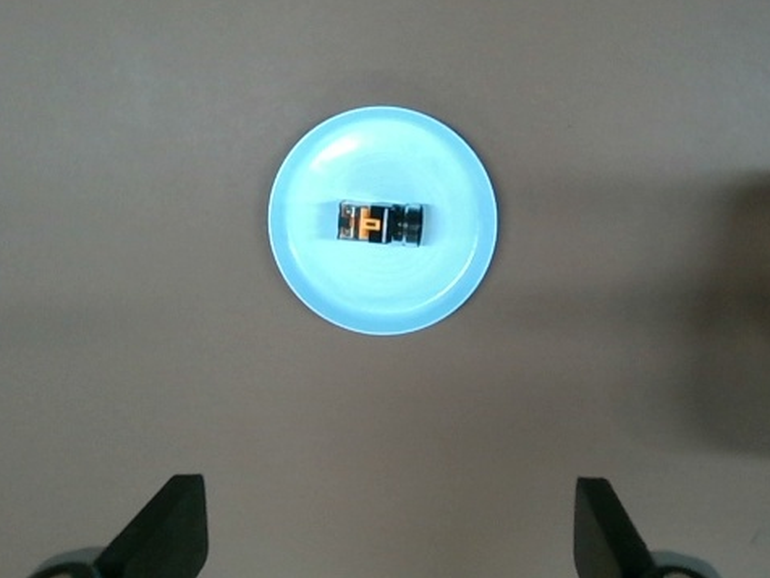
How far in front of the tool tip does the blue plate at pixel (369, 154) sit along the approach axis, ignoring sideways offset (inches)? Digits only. 14.0
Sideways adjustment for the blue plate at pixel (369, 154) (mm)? left by 40
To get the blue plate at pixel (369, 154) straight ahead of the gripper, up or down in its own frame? up
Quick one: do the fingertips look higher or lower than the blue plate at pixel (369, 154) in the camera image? lower
